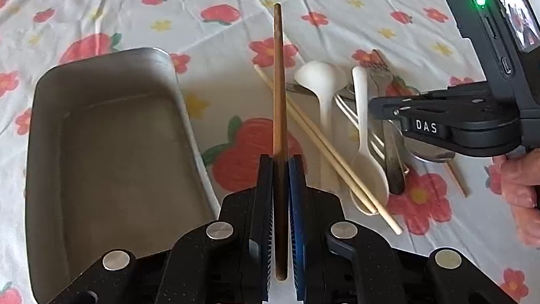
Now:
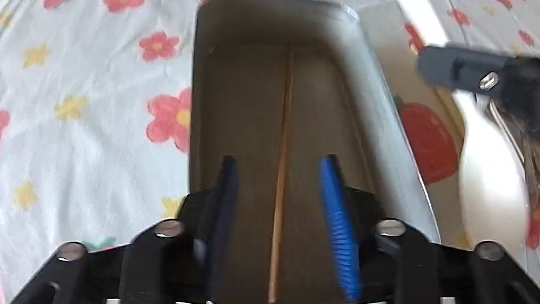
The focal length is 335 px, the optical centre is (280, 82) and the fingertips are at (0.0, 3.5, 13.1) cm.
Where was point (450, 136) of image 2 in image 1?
[298, 141]
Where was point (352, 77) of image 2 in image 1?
[180, 111]
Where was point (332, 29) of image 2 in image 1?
[158, 72]
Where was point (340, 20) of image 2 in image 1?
[161, 63]
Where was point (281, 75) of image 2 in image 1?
[127, 123]
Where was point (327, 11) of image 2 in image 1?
[148, 57]
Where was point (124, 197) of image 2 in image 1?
[13, 249]
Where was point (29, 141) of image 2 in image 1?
out of view
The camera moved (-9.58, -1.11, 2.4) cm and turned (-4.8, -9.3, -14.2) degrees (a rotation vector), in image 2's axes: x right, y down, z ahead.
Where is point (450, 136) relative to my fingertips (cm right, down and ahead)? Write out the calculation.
Same point in image 1: (298, 141)
Lens distortion: too large to triangulate
Depth by eye ≈ 25.7 cm
Right of the camera ≈ 14.5 cm
Down from the camera ≈ 4.7 cm
From the fingertips = (right, down, depth) − fingertips = (14.5, 4.7, 25.7) − (0.0, 3.5, 13.1) = (14.5, 1.2, 12.6) cm
Would closing now pinch that exact spot? no
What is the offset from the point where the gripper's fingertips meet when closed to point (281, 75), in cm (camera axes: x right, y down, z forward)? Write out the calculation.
Same point in image 1: (127, 123)
Lens distortion: too large to triangulate
Depth by eye ≈ 26.6 cm
Right of the camera = (x − centre x) × depth ÷ focal length = (281 − 280) × 26.6 ÷ 335 = 0.1 cm
Down from the camera = (y − centre y) × depth ÷ focal length = (75 − 82) × 26.6 ÷ 335 = -0.6 cm
From the fingertips = (right, down, depth) − fingertips = (0.1, -0.6, 26.6) − (0.0, 3.5, 13.1) = (0.1, -4.1, 13.5) cm
Would closing now pinch that exact spot? no
